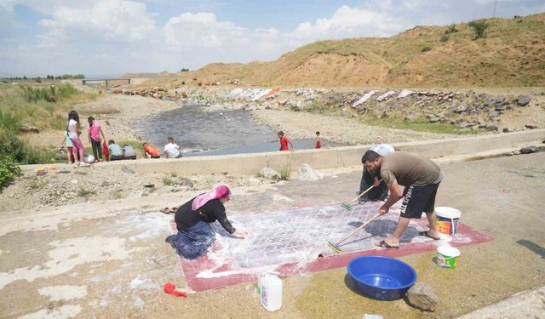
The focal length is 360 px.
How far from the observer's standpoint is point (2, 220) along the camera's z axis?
561cm

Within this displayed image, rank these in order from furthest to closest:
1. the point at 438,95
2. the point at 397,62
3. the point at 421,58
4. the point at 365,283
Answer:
the point at 397,62
the point at 421,58
the point at 438,95
the point at 365,283

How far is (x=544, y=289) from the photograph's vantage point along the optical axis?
12.4 ft

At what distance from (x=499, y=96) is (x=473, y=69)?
36.5ft

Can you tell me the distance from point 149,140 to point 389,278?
54.2 ft

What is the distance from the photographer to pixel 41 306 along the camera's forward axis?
3.54 metres

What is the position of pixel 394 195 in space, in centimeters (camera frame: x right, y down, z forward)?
(146, 43, 434)

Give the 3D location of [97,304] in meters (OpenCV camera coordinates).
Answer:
(-1.74, 1.44, 3.60)

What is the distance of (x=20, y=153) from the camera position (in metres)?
9.07

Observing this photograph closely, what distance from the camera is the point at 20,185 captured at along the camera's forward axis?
21.9 ft

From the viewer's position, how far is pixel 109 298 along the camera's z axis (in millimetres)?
3684

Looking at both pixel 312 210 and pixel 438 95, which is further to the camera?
pixel 438 95

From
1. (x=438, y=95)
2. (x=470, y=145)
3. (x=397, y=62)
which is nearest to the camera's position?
(x=470, y=145)

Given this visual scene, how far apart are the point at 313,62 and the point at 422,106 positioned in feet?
88.1

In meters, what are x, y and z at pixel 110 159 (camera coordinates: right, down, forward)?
(-4.44, 0.00, 9.93)

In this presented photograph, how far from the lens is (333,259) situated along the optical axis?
4.47 m

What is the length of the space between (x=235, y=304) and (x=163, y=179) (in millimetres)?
4692

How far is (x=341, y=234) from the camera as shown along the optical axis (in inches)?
202

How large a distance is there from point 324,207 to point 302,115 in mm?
20957

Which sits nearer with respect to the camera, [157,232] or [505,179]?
[157,232]

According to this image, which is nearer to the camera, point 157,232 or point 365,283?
point 365,283

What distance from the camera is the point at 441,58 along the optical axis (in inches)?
1297

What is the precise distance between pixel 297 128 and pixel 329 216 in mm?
15608
